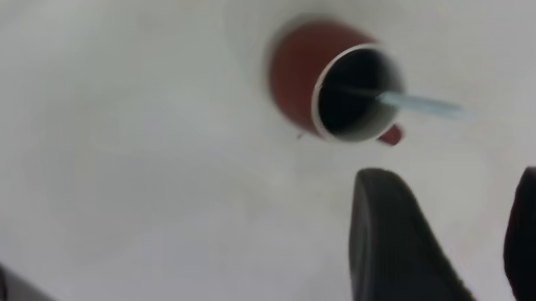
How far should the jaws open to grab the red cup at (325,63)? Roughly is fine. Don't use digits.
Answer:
four inches
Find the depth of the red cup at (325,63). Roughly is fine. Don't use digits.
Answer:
eighteen inches
